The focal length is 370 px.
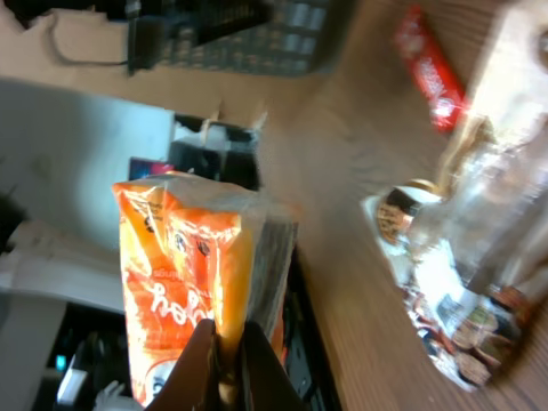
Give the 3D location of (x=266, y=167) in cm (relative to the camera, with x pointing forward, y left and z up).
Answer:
(81.1, 1.8, 8.3)

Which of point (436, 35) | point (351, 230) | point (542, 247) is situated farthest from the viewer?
point (351, 230)

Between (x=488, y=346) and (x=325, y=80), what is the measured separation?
43.1cm

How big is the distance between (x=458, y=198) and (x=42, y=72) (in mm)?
824

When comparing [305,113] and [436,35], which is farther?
[305,113]

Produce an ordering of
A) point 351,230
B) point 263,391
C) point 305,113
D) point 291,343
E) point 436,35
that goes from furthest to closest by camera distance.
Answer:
1. point 305,113
2. point 291,343
3. point 351,230
4. point 436,35
5. point 263,391

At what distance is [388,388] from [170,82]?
0.740 metres

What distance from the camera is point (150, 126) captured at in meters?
3.807

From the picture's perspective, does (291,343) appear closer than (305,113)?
Yes

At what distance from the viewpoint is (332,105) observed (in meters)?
0.518

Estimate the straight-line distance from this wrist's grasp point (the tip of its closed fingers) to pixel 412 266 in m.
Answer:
0.202

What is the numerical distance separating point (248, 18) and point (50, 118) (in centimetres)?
388.5

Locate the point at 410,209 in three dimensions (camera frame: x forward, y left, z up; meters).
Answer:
(0.276, -0.096, -0.003)

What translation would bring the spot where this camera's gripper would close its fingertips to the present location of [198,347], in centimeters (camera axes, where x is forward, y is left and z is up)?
(-1.9, 0.5, 0.5)

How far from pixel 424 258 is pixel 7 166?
4297 mm

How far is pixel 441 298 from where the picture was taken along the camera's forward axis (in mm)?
234

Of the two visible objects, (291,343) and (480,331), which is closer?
(480,331)

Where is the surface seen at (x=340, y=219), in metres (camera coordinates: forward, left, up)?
(0.445, -0.077, -0.017)

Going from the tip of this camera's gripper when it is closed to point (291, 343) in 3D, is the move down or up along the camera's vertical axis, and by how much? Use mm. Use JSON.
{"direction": "down", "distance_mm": 145}

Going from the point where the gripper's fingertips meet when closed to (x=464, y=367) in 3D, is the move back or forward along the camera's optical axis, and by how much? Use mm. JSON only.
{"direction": "forward", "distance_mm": 133}

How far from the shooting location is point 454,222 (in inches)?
9.34

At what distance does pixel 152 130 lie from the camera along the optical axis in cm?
382.3

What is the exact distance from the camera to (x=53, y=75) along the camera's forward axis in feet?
2.428

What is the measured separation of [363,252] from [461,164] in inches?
5.94

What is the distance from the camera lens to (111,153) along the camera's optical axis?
3721mm

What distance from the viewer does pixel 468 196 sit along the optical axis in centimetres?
23.4

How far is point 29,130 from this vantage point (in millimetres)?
3439
